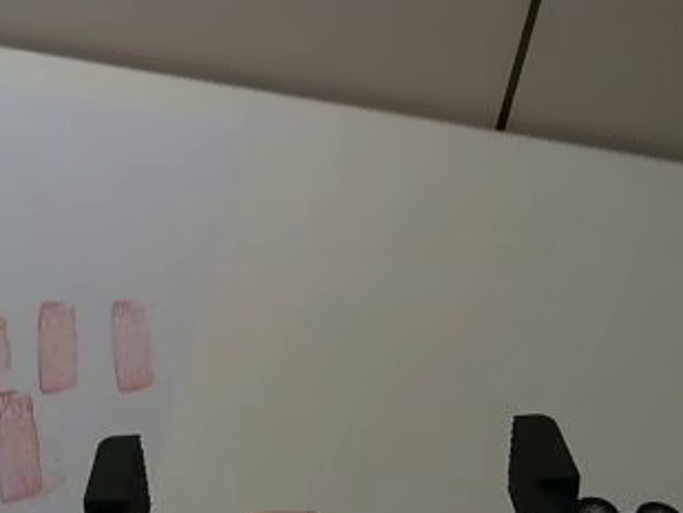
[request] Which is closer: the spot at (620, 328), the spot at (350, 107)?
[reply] the spot at (620, 328)
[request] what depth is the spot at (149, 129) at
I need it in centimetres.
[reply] 39.7 centimeters
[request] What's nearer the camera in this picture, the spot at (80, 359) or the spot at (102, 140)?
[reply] the spot at (80, 359)
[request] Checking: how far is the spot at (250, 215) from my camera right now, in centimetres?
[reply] 36.5 centimeters
